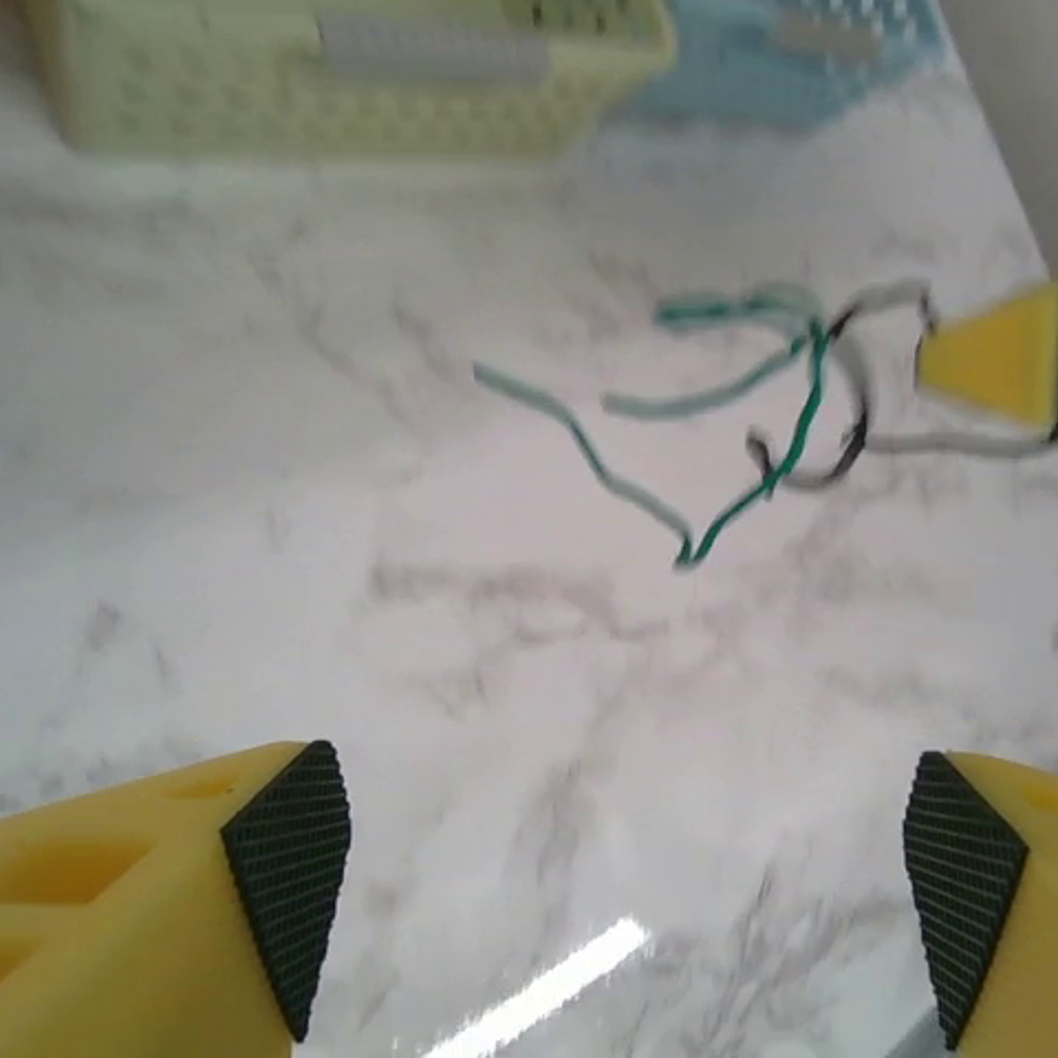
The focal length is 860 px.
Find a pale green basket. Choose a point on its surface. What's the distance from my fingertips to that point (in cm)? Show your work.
Where the fingertips would meet: at (629, 796), depth: about 9.5 cm
Pale green basket: at (186, 78), depth: about 25.0 cm
Forward = object depth - fingertip depth = 25.0 - 9.5 = 15.5 cm
Right of the fingertips: about -12.9 cm
Down from the fingertips: about -16.2 cm
Total distance = sqrt(forward^2 + right^2 + down^2) = sqrt(15.5^2 + (-12.9)^2 + (-16.2)^2) = 25.9 cm
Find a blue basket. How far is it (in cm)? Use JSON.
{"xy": [792, 65], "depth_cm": 41.1}
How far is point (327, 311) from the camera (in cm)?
30.9
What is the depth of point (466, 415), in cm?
33.0
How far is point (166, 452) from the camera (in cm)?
26.8
